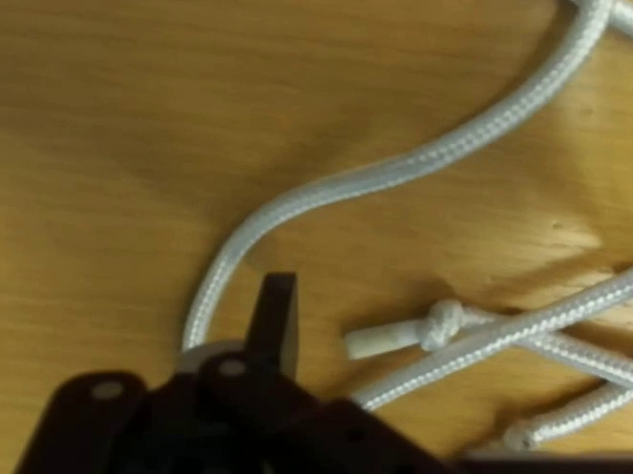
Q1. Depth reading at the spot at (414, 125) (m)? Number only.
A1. 0.165

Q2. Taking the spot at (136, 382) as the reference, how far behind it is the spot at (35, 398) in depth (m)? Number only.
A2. 0.093

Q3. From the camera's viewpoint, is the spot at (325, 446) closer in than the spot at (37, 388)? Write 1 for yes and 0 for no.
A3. 1

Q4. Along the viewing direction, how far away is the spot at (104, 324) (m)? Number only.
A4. 0.195

